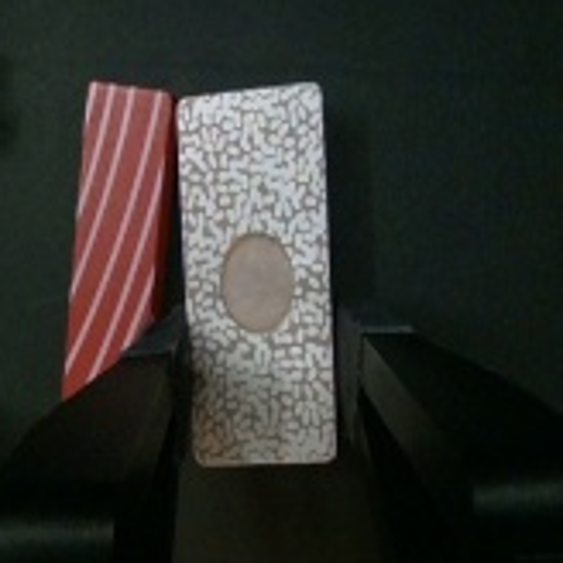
How far away from the viewer does the point at 266,451 sit, in centimeters? Round it. Return JSON.
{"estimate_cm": 13}
From where this photo was taken, how far away is the point at 307,1, in centimeters? Round it. Return JSON.
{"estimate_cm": 15}
Checking: how far is the point at 245,1 from my camera right now, in centimeters? Round it. Return JSON.
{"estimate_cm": 16}
Camera distance of the point at 496,307, in centimeters? Round it. Return JSON.
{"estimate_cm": 15}
Range to the point at 465,101, in centimeters? Round it. Return JSON.
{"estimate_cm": 15}
